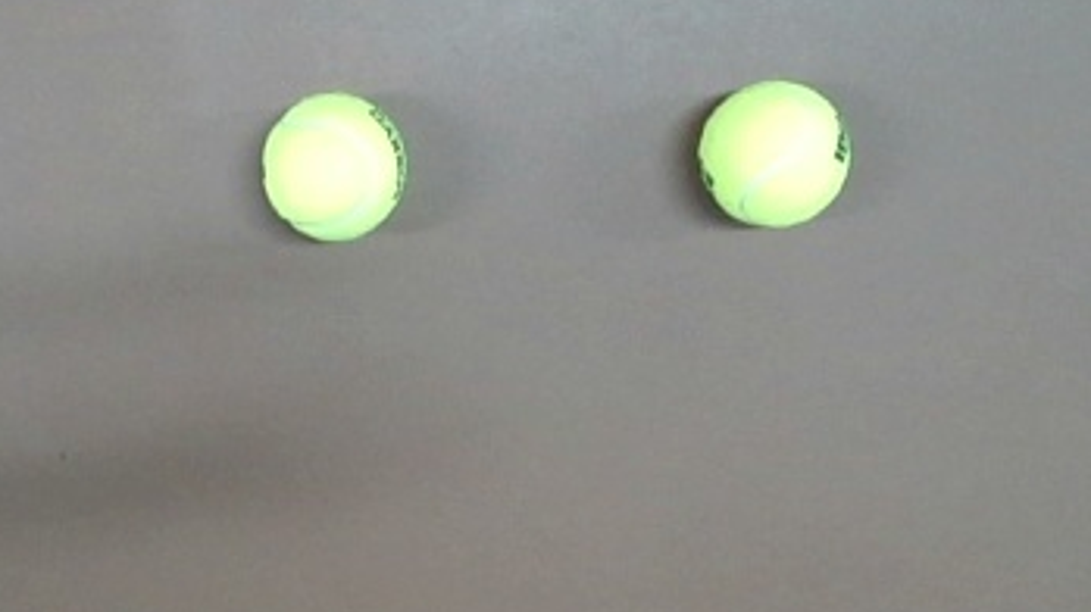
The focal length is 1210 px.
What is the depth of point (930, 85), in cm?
58.9
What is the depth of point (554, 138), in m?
0.60
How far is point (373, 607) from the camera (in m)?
0.65
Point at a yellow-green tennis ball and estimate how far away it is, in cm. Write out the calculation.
Pixel: (776, 142)
Edge pixels: (698, 154), (848, 154)
Apparent size = 848 - 698 = 150 px
Actual size ≈ 6.7 cm
Depth = focal length · actual size / apparent size = 1210 · 6.7 / 150 = 54.0 cm
